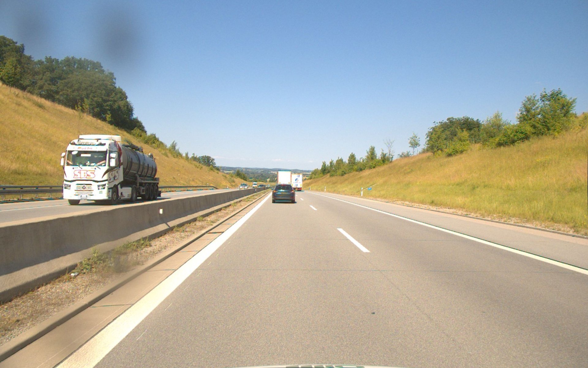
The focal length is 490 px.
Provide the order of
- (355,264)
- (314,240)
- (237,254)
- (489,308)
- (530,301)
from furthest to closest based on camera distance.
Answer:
1. (314,240)
2. (237,254)
3. (355,264)
4. (530,301)
5. (489,308)

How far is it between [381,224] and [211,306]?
13.3 m

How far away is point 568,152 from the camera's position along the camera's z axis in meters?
30.5

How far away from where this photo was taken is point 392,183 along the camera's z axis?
6206 cm

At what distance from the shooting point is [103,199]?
2859cm

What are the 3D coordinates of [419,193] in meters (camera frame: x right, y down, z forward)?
(10.83, 1.04, 44.57)

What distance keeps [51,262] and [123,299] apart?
4.99ft

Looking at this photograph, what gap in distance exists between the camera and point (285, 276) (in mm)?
8140

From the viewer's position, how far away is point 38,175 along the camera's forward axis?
41.3 metres

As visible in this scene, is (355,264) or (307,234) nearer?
(355,264)

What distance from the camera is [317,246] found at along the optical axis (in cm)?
1207

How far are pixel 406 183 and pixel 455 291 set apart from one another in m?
48.6

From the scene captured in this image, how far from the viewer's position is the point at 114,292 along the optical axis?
6.99 m

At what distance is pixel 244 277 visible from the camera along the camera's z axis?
26.3 ft

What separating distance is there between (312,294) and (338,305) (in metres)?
0.67

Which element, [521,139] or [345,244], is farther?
[521,139]

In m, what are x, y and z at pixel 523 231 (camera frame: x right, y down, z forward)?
(7.66, 1.64, 16.86)

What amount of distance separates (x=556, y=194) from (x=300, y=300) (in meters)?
21.1

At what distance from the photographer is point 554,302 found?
6.54 metres

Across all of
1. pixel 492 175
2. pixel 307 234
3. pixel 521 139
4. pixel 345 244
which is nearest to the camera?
pixel 345 244

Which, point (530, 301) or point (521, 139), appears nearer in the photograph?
point (530, 301)

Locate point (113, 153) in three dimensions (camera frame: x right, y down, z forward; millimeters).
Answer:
(-10846, -1514, 28880)

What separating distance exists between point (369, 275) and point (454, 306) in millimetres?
2169
